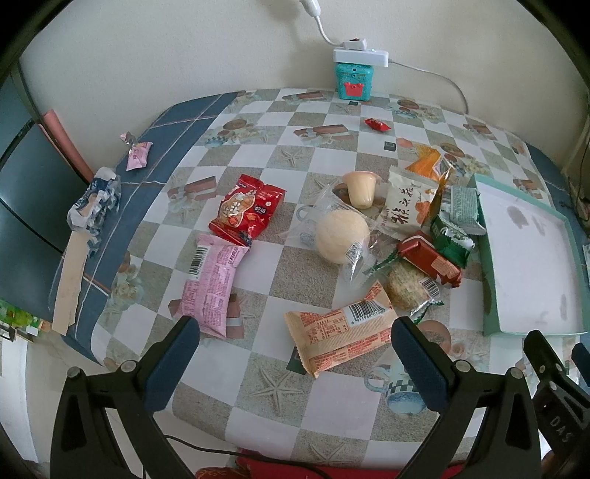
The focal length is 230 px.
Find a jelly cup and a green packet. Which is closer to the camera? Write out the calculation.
Jelly cup: at (361, 188), depth ~ 25.0 cm
Green packet: at (452, 241), depth ~ 18.0 cm
Depths: 18.0 < 25.0
Closer: green packet
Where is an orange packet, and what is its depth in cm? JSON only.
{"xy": [341, 337], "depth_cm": 17.4}
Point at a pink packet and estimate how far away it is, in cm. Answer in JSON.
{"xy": [212, 286], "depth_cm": 20.9}
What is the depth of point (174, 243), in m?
0.282
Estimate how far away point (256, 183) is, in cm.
26.3
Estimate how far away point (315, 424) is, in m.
0.163
